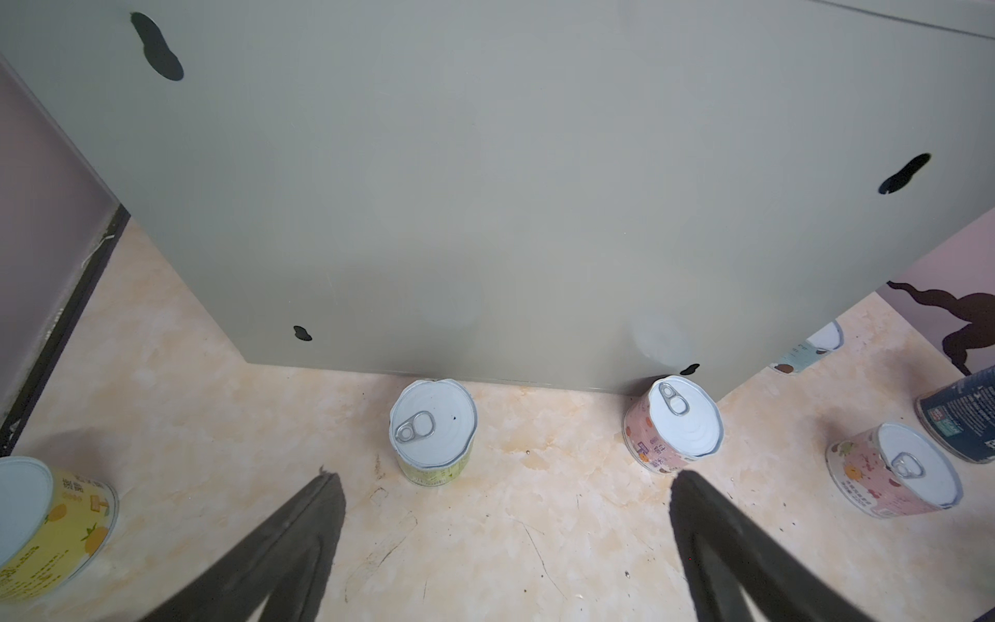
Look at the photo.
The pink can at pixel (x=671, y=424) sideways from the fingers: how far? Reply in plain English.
The side-to-side move that centers the gripper on the pink can at pixel (x=671, y=424) is 0.162 m to the right.
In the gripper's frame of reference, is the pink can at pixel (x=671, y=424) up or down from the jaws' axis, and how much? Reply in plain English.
In gripper coordinates, the vertical correction needed to align with the pink can at pixel (x=671, y=424) is 0.161 m down.
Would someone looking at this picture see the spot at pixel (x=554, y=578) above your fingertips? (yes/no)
No.
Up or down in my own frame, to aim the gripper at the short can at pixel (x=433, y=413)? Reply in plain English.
For pointing at the short can at pixel (x=433, y=413), the required vertical shift in the gripper's own frame is down.
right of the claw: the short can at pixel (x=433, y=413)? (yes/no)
No
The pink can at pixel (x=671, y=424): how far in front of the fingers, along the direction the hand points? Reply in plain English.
The gripper's remaining advance to be level with the pink can at pixel (x=671, y=424) is 0.179 m.
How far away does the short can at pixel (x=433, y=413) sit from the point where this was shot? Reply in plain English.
In this image, the depth of the short can at pixel (x=433, y=413) is roughly 0.301 m.
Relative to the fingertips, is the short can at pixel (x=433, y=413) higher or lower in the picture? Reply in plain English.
In the picture, the short can at pixel (x=433, y=413) appears higher than the fingertips.
